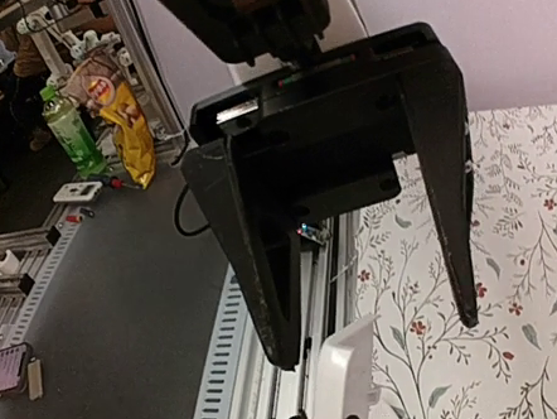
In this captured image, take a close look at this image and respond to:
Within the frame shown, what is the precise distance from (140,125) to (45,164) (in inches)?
112.77

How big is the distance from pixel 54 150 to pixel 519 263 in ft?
11.692

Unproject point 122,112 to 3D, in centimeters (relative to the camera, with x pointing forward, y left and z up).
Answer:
(71.9, 27.8, 16.9)

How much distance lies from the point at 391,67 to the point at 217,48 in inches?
2.27

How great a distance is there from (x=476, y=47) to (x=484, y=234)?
35.3cm

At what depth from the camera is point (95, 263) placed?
2.102 feet

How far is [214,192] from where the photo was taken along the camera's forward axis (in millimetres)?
142

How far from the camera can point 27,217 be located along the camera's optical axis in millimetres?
2574

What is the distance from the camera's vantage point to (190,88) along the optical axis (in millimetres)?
745

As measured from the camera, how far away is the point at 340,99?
0.464ft

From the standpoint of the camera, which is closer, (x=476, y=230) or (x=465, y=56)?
(x=476, y=230)

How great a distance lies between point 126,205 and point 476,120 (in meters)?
0.608

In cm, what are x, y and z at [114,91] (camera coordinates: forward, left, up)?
(71.8, 29.8, 20.9)

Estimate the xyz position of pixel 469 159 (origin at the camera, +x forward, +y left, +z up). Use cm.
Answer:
(12.0, -5.7, 1.5)

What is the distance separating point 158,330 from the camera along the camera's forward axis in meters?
0.503

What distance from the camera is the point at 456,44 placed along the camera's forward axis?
0.625m

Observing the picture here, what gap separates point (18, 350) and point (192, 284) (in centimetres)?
29.2

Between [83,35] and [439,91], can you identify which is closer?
[439,91]

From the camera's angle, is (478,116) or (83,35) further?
(83,35)

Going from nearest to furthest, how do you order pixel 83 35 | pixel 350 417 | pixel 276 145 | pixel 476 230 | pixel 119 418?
pixel 350 417
pixel 276 145
pixel 119 418
pixel 476 230
pixel 83 35

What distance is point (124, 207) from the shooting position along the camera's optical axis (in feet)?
2.388

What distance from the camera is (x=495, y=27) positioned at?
23.20 inches

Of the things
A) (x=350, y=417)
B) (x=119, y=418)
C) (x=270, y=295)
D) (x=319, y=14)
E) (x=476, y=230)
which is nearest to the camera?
(x=350, y=417)
